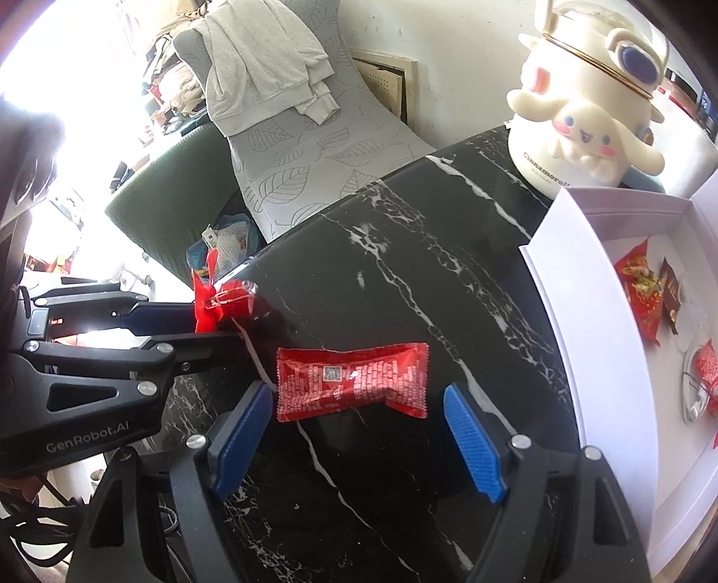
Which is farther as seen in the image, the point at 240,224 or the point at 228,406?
the point at 240,224

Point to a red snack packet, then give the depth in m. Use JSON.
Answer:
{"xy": [352, 381], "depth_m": 0.122}

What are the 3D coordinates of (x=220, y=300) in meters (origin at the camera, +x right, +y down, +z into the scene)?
(-0.065, -0.005, 0.119)

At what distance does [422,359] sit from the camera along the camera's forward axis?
4.93 inches

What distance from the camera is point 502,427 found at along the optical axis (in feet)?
0.259

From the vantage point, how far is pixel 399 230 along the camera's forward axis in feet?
0.530

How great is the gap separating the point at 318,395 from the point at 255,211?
0.577 m

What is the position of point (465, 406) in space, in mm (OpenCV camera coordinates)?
(40, 36, 93)

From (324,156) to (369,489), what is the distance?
0.658 metres

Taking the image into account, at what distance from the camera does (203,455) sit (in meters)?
0.066

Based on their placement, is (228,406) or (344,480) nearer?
(344,480)

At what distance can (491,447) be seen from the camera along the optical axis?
6.9cm

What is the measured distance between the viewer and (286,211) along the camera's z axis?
1.798 feet

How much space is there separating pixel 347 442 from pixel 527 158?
0.674 ft

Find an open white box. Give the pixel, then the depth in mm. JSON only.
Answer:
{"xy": [579, 287], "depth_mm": 98}

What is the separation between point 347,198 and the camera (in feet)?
0.587

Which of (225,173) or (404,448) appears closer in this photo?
(404,448)

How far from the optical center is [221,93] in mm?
413

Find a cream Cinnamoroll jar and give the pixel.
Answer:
(588,112)

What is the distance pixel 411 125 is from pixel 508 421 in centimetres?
84.8
